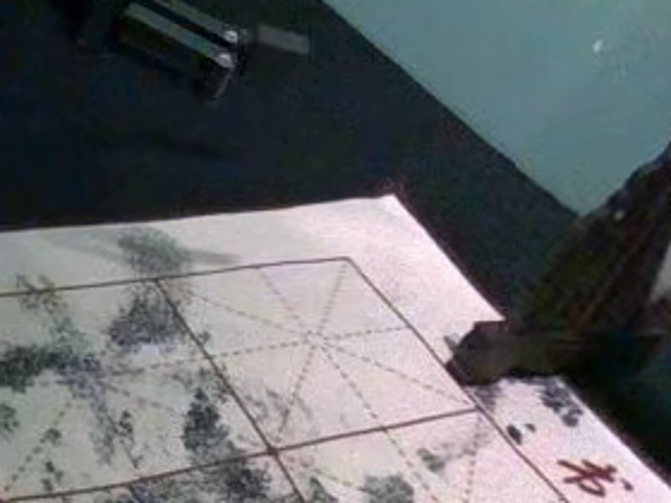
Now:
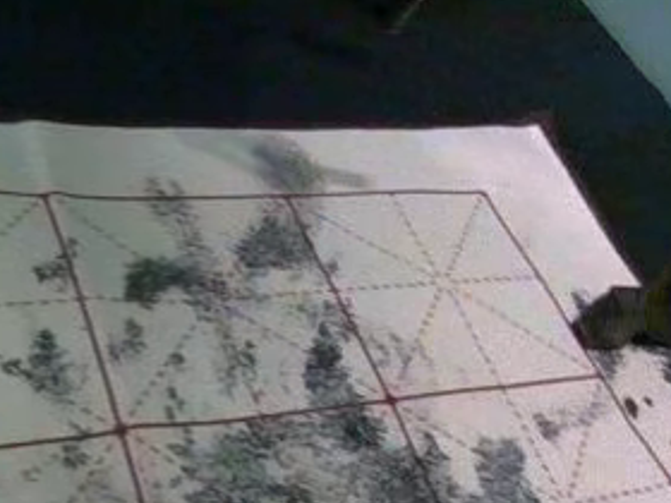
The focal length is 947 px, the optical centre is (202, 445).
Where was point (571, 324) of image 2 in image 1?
[445, 365]
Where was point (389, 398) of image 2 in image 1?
[271, 450]
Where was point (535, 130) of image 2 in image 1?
[390, 199]
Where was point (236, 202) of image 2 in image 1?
[105, 289]
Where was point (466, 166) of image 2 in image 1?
[327, 236]
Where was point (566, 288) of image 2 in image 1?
[438, 334]
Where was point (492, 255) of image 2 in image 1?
[361, 311]
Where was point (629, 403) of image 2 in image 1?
[511, 430]
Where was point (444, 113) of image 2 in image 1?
[303, 193]
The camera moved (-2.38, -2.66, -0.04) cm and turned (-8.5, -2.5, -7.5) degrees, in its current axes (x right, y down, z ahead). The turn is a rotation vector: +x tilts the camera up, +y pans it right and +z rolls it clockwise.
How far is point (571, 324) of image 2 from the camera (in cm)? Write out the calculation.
In image 1: (445, 365)
Lens distortion: small
Without the rotation = (445, 365) rotated by (8.5, 2.5, 7.5) degrees = (513, 256)
Disparity in y = 256 - 324 = -68 px
Pixels from centre = 256 - 445 = -189 px
Depth = (focal length × move down - pixels from centre × move ahead) / disparity = (947 × (-2.66) - (-189) × (-0.04)) / (-68) = (-2519.02 - 7.56) / (-68) = -2526.58 / (-68) = 37.2 cm
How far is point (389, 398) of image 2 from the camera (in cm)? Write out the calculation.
In image 1: (271, 450)
Lens distortion: small
Without the rotation = (271, 450) rotated by (8.5, 2.5, 7.5) degrees = (322, 321)
Disparity in y = 321 - 398 = -77 px
Pixels from centre = 321 - 445 = -124 px
Depth = (focal length × move down - pixels from centre × move ahead) / disparity = (947 × (-2.66) - (-124) × (-0.04)) / (-77) = (-2519.02 - 4.96) / (-77) = -2523.98 / (-77) = 32.8 cm
